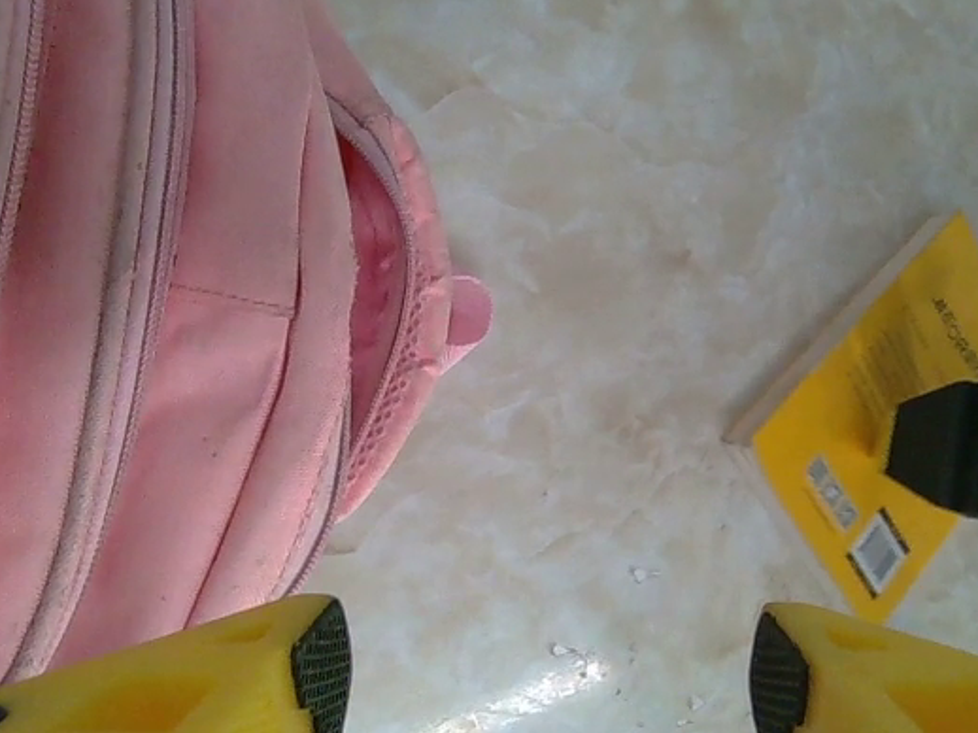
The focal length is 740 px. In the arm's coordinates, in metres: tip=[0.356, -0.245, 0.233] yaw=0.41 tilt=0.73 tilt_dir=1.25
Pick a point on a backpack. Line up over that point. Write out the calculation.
Backpack: pixel (214, 310)
Spot straight below the gripper: (272, 483)
Error right in the picture ≈ -0.032 m
Error up in the picture ≈ 0.051 m
Picture right, in the arm's axes = (cos(yaw), sin(yaw)) = (cos(0.41), sin(0.41)) = (0.917, 0.399)
Picture up, in the arm's axes = (-sin(yaw), cos(yaw)) = (-0.399, 0.917)
Move = error right × picture right + error up × picture up = -0.032 × (0.917, 0.399) + 0.051 × (-0.399, 0.917) = (-0.050, 0.034) m
Goal = tip + move = (0.356, -0.245) + (-0.050, 0.034) = (0.306, -0.211) m
Distance to move = √((-0.050)² + 0.034²) = 0.060 m
Lined up already (within 0.02 m)? 0.060 ≥ 0.02, so no
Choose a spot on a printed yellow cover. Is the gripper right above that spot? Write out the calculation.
Printed yellow cover: pixel (931, 322)
Spot straight below the gripper: (272, 483)
Error right in the picture ≈ 0.360 m
Error up in the picture ≈ 0.078 m
Picture right, in the arm's axes = (cos(yaw), sin(yaw)) = (cos(0.41), sin(0.41)) = (0.917, 0.399)
Picture up, in the arm's axes = (-sin(yaw), cos(yaw)) = (-0.399, 0.917)
Move = error right × picture right + error up × picture up = 0.360 × (0.917, 0.399) + 0.078 × (-0.399, 0.917) = (0.299, 0.215) m
Goal = tip + move = (0.356, -0.245) + (0.299, 0.215) = (0.655, -0.030) m
Distance to move = √(0.299² + 0.215²) = 0.368 m
Lined up (within 0.02 m)? 0.368 ≥ 0.02, so no
